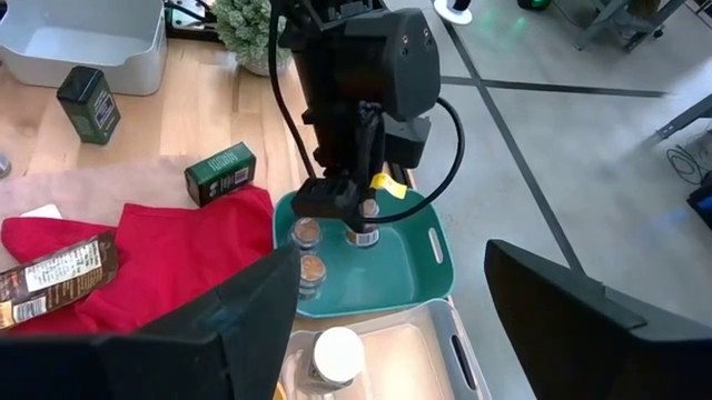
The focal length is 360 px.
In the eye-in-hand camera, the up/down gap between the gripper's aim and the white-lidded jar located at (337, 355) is eighteen centimetres down.
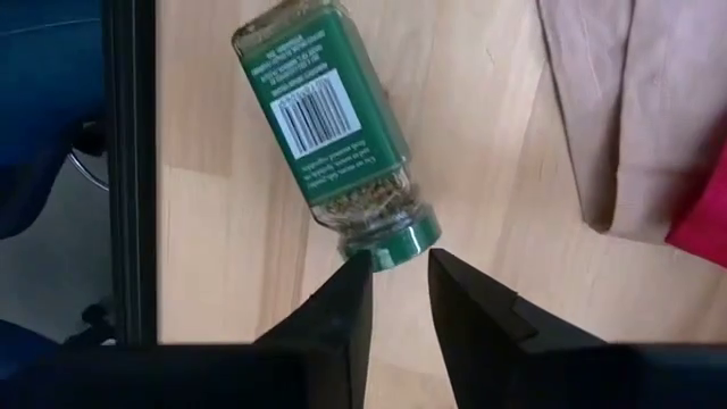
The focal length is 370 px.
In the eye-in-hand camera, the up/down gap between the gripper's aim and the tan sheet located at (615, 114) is four centimetres up.
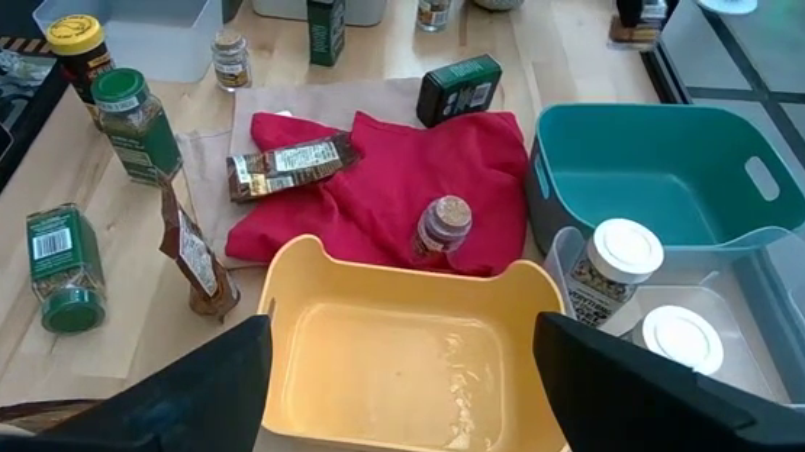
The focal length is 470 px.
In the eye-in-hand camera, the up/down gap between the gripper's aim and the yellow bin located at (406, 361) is fifteen centimetres down.
